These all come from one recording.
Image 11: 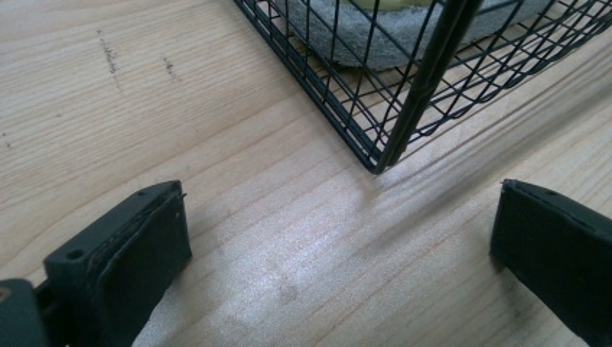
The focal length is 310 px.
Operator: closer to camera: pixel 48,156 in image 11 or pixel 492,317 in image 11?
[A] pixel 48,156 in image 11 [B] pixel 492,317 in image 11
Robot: B
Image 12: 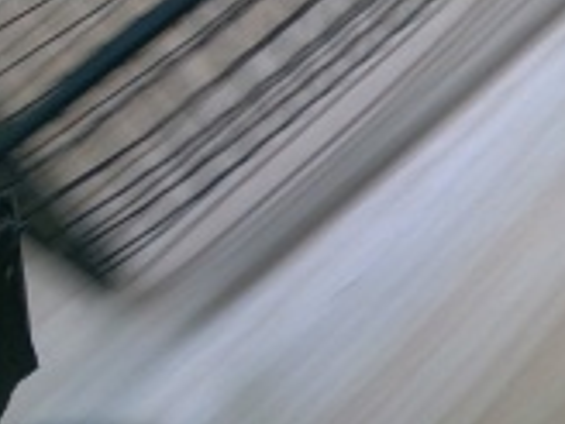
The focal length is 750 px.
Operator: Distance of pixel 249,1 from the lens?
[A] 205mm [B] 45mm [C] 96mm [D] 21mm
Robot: A
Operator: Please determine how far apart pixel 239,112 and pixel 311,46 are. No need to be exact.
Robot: 27mm
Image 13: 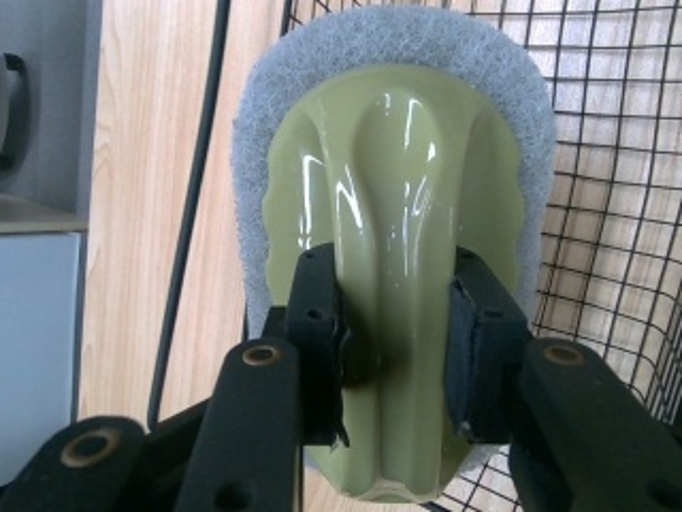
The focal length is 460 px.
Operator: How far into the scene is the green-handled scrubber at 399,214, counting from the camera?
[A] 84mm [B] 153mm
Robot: A
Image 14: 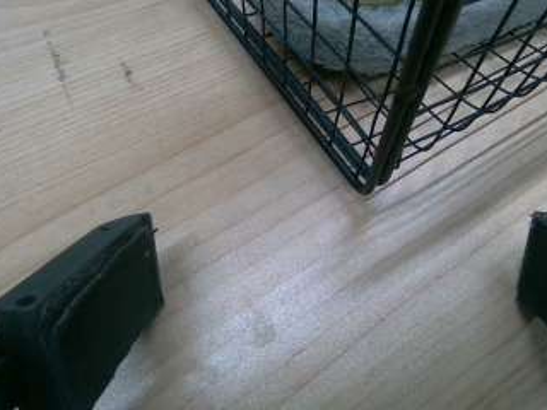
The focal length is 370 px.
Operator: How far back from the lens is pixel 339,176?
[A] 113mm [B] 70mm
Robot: A
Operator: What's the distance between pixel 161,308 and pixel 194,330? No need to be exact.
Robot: 11mm
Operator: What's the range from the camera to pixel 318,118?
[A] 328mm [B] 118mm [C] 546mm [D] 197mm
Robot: B
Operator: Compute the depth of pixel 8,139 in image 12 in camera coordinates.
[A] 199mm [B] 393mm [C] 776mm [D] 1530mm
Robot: A
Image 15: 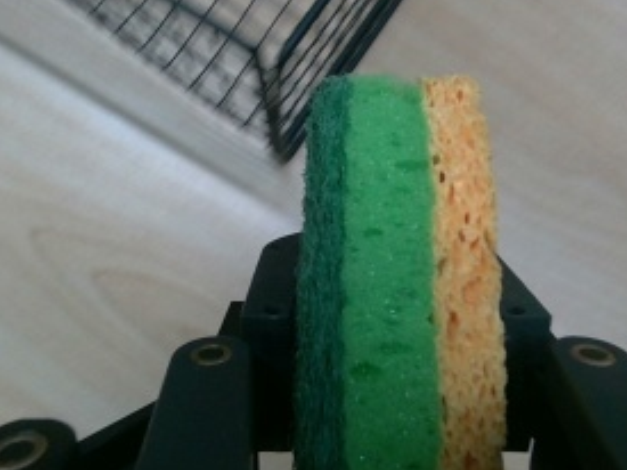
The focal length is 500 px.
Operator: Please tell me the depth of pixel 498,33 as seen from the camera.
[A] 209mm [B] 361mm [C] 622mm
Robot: A
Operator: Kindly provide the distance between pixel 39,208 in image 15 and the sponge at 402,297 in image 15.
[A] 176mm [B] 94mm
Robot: A
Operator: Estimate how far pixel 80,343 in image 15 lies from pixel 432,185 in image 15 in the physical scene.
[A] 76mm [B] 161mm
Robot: B
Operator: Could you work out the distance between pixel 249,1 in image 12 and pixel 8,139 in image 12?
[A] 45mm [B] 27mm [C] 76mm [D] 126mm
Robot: C
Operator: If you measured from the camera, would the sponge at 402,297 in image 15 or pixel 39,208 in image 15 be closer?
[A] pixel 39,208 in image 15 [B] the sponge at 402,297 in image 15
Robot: B
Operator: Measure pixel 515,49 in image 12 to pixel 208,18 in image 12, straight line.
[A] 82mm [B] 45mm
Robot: A
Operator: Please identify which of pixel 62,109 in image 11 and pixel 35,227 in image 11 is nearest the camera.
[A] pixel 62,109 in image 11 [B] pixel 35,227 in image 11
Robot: B
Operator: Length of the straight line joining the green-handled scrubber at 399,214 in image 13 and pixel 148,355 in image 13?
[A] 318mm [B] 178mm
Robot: A
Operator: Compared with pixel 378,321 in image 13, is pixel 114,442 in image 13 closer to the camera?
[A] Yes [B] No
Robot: A
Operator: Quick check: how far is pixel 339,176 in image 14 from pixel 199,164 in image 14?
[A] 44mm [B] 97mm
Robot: A
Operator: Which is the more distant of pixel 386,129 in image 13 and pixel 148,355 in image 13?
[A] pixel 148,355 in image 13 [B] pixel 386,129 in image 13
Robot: A
